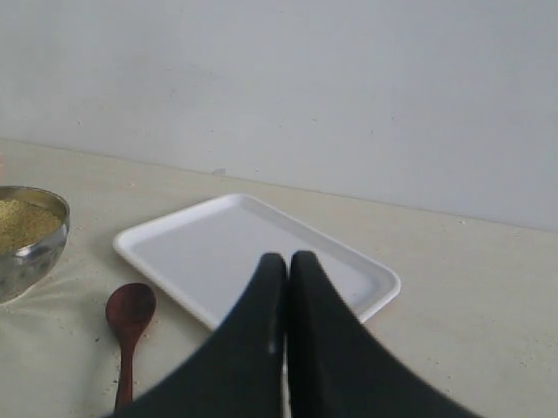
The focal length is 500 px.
Question: Tell me whether the spoon seen at [130, 306] is above or below the gripper axis in the wrist view, and how far. Measure in metres.
Answer: down by 0.201 meters

Question: In this wrist-cam shot, is the spoon seen at [130, 306] on the left or the right side of the fingers?
Answer: left

Question: Looking at the gripper, is the metal bowl seen at [1, 277] off to its left or its right?
Answer: left

Question: Along the gripper's forward direction, how far do the fingertips have left to the spoon seen at [130, 306], in metres?
Answer: about 0.259 meters

